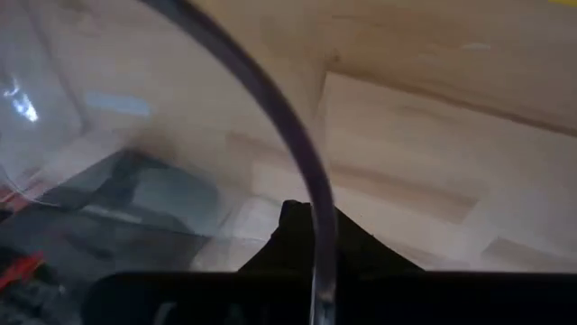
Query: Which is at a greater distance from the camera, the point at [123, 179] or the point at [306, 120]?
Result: The point at [123, 179].
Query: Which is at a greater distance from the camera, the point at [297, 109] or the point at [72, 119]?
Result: The point at [72, 119].
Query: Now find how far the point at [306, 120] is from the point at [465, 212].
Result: 5.5 inches.
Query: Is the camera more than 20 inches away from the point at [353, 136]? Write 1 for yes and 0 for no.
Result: 0
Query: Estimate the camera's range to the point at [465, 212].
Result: 8.7 inches.
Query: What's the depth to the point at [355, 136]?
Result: 8.3 inches.
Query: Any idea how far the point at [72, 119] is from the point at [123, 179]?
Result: 3.1 inches.
